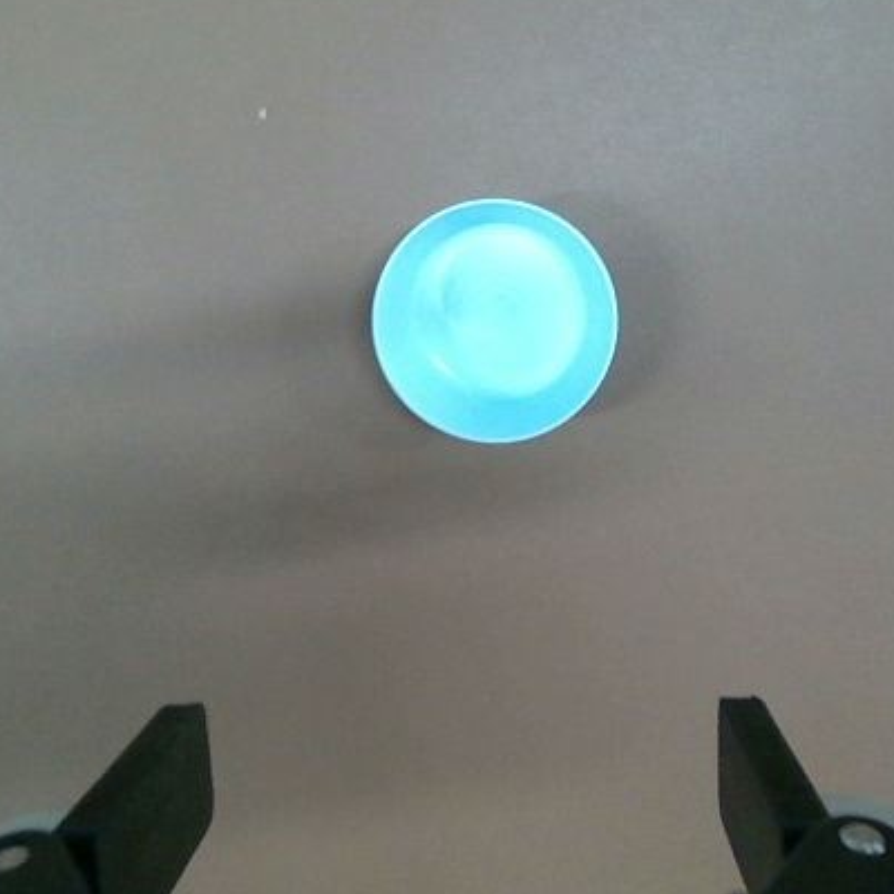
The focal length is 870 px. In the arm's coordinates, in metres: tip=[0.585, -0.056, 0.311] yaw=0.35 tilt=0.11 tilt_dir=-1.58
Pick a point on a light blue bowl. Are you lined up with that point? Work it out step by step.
Light blue bowl: pixel (495, 307)
Where the gripper would land: (517, 386)
Gap right in the image ≈ -0.012 m
Gap up in the image ≈ 0.043 m
Image right, in the arm's axes = (cos(yaw), sin(yaw)) = (cos(0.35), sin(0.35)) = (0.939, 0.343)
Image up, in the arm's axes = (-sin(yaw), cos(yaw)) = (-0.343, 0.939)
Move = gap right × image right + gap up × image up = -0.012 × (0.939, 0.343) + 0.043 × (-0.343, 0.939) = (-0.026, 0.036) m
Target = tip + move = (0.585, -0.056) + (-0.026, 0.036) = (0.559, -0.020) m
Distance to move = √((-0.026)² + 0.036²) = 0.044 m
Lined up (within 0.02 m)? 0.044 ≥ 0.02, so no
